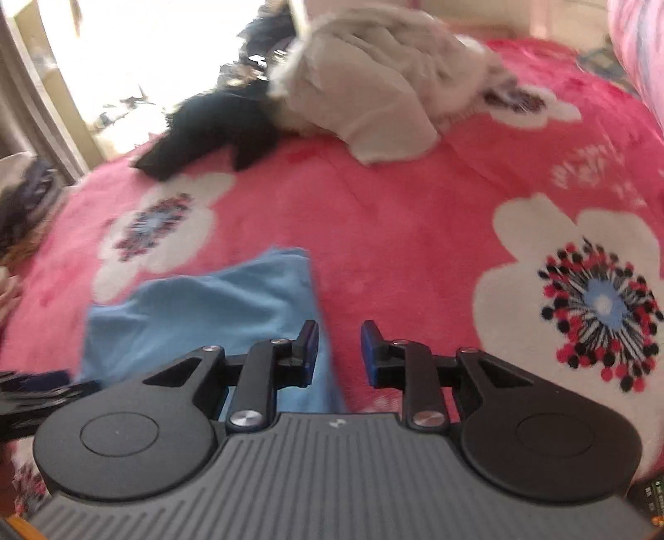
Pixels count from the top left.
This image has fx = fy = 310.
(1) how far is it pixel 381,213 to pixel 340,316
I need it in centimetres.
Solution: approx. 11.1 centimetres
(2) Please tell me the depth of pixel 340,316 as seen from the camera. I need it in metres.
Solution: approx. 0.213 metres
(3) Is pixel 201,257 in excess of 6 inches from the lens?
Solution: yes
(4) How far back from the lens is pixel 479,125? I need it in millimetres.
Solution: approx. 369 millimetres
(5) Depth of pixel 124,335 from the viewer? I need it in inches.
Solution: approx. 8.5 inches
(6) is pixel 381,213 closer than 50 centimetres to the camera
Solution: yes
